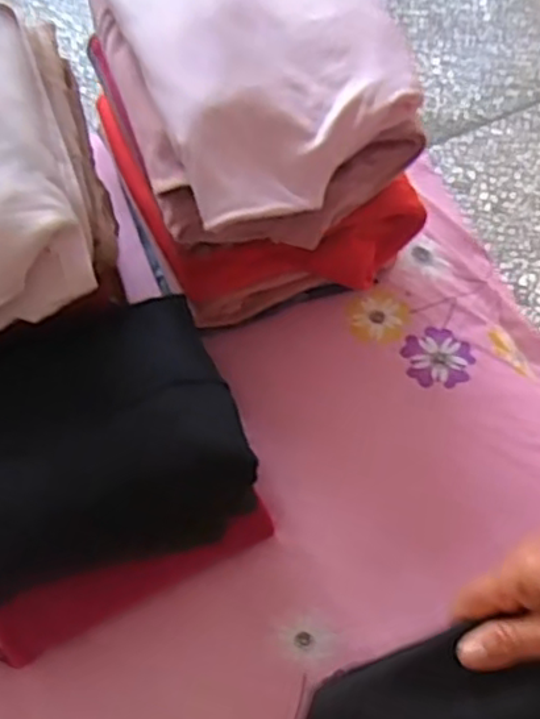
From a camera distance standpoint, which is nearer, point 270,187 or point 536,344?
point 270,187

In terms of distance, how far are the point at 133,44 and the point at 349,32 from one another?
0.144 meters

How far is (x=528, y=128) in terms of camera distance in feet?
4.713

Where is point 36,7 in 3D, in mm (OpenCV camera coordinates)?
(-448, -653, 1592)

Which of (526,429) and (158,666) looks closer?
(158,666)

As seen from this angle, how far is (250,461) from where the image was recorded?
18.66 inches

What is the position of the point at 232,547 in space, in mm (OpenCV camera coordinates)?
(-28, 143, 552)

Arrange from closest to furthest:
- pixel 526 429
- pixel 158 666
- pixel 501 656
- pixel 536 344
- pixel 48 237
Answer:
pixel 501 656 < pixel 48 237 < pixel 158 666 < pixel 526 429 < pixel 536 344

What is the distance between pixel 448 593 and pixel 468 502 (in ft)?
0.243

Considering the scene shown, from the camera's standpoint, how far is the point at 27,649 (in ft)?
1.638

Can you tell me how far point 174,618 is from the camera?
0.536 m

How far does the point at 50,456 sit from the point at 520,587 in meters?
0.283

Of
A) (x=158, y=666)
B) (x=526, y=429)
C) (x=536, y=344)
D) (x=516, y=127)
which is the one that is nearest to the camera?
(x=158, y=666)

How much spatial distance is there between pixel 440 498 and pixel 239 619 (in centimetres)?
17.8

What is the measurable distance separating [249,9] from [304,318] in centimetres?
22.2

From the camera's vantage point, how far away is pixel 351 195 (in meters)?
0.561

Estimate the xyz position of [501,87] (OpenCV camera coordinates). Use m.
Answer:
(0.417, -0.473, 1.480)

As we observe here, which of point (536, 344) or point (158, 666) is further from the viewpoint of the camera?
point (536, 344)

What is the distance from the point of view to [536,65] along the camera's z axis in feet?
4.932

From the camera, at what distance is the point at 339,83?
1.705 ft

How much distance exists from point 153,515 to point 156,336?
128mm

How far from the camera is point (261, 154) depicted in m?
0.513

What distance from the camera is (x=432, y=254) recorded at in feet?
2.255
